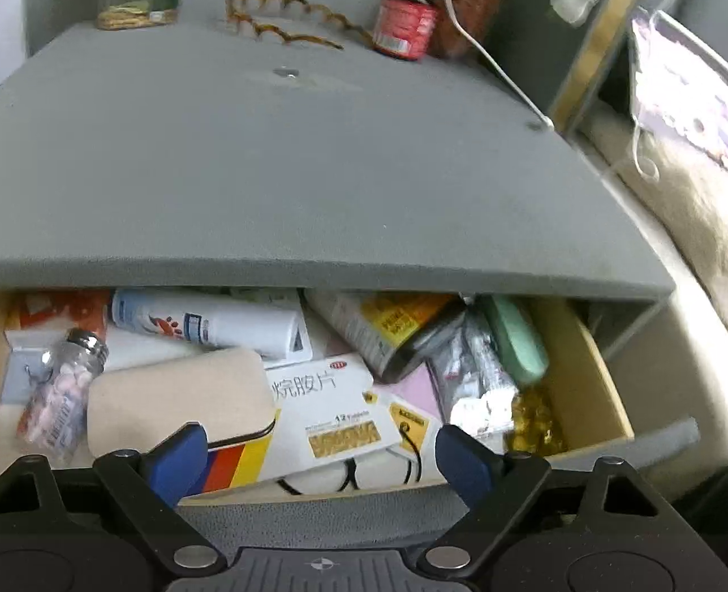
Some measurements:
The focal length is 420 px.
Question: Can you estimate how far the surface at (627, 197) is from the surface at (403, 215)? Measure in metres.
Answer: Just about 0.332 metres.

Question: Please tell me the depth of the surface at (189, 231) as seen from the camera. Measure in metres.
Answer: 0.173 metres.

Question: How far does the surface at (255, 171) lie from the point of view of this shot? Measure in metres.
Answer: Roughly 0.210 metres from the viewpoint.

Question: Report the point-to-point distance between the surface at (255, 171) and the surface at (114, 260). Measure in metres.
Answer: That's roughly 0.087 metres.

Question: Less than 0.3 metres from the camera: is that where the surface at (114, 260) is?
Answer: yes

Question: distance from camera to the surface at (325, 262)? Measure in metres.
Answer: Estimated at 0.183 metres.

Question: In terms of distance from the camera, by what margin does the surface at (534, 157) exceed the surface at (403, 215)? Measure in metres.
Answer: Just about 0.114 metres.

